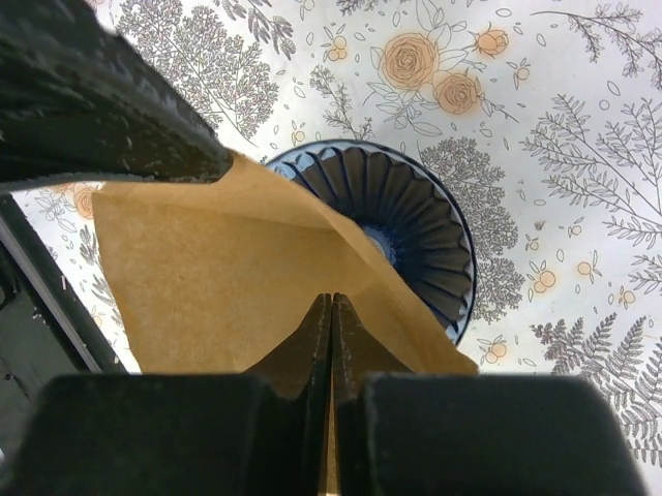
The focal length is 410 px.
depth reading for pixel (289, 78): 300 millimeters
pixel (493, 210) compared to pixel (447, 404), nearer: pixel (447, 404)
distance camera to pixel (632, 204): 262 millimeters
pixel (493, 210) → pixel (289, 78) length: 177 millimeters
